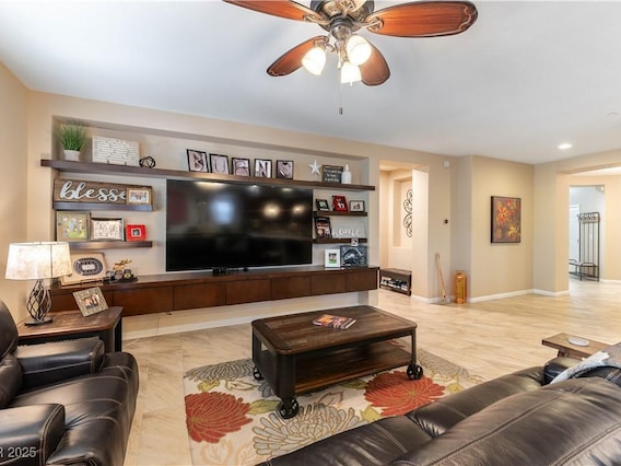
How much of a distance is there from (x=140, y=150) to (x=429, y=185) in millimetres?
4277

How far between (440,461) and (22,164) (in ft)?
12.5

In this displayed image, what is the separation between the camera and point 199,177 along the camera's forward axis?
3.60 m

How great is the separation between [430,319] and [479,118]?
2648mm

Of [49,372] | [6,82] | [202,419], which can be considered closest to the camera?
[49,372]

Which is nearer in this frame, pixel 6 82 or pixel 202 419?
pixel 202 419

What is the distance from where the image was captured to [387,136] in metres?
4.24

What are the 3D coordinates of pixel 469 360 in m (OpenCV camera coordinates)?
(1.52, 1.21, 2.85)

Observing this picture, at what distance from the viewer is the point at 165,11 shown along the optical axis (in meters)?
1.92

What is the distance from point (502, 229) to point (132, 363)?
5.87 m

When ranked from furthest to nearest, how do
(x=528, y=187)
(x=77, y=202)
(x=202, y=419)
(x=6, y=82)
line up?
1. (x=528, y=187)
2. (x=77, y=202)
3. (x=6, y=82)
4. (x=202, y=419)

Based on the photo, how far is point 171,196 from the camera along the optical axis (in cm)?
353

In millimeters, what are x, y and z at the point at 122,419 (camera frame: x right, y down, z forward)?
(-853, 852, 1450)

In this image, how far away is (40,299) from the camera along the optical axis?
2377 mm

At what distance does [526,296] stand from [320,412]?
525cm

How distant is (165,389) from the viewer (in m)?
2.43

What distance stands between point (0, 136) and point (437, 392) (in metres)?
3.94

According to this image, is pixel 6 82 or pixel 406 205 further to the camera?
pixel 406 205

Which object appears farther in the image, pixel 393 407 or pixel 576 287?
pixel 576 287

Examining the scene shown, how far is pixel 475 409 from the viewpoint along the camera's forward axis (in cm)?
124

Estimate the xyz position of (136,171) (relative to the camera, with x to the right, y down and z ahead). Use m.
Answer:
(-1.83, -0.65, 3.34)

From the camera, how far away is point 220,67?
255 cm

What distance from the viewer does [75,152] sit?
3.19 metres
